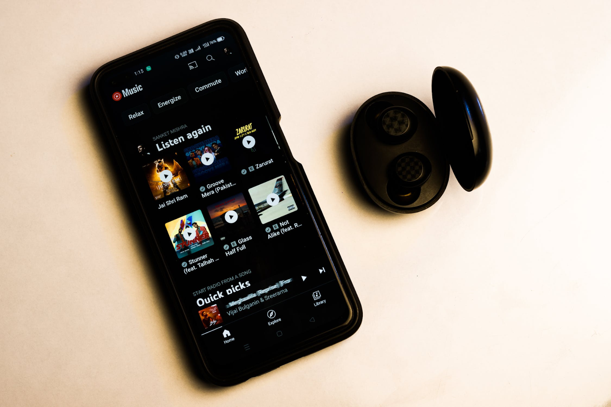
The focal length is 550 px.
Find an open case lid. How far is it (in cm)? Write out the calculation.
Location: (462, 126)
Opposite edges: (446, 67), (476, 186)
Apparent size = √((476 - 446)² + (186 - 67)²) = 123 px
True size ≈ 5.6 cm
Distance from the camera = focal length × true size / apparent size = 550 × 5.6 / 123 = 25.0 cm
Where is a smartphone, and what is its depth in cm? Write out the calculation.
Location: (225, 202)
Opposite edges: (157, 43), (289, 361)
Apparent size = √((289 - 157)² + (361 - 43)²) = 344 px
True size ≈ 16.1 cm
Distance from the camera = focal length × true size / apparent size = 550 × 16.1 / 344 = 25.7 cm
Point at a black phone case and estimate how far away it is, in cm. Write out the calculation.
Location: (301, 183)
Opposite edges: (163, 39), (307, 354)
Apparent size = √((307 - 163)² + (354 - 39)²) = 346 px
True size ≈ 16.4 cm
Distance from the camera = focal length × true size / apparent size = 550 × 16.4 / 346 = 26.1 cm
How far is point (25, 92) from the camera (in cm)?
26.8
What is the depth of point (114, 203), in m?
0.265
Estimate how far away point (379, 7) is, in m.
0.276
